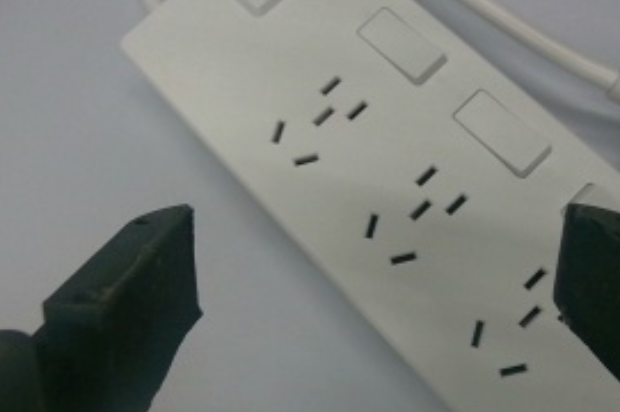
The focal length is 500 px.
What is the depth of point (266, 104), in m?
0.17
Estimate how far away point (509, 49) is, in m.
0.18
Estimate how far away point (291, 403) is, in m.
0.17
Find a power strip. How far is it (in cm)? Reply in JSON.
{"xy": [410, 165], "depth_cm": 15.6}
